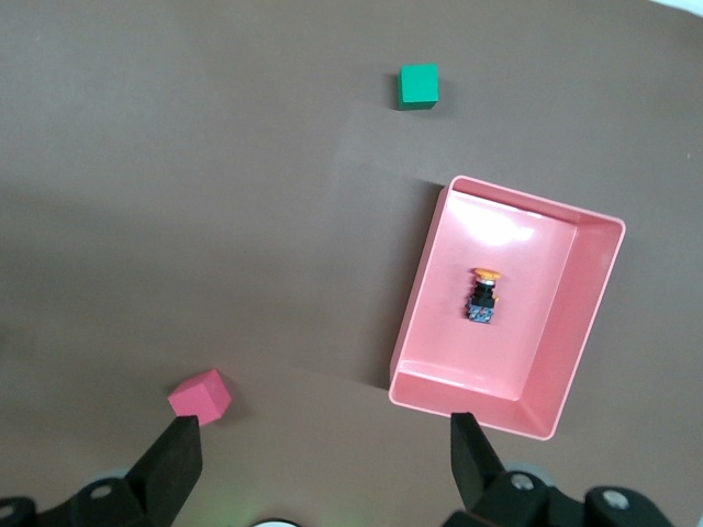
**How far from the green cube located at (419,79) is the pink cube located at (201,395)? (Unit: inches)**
Close to 21.6 inches.

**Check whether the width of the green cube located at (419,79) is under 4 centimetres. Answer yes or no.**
no

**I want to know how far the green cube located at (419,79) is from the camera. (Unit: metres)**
It's 0.579 metres away.

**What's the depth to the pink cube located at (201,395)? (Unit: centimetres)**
About 62.6 centimetres.

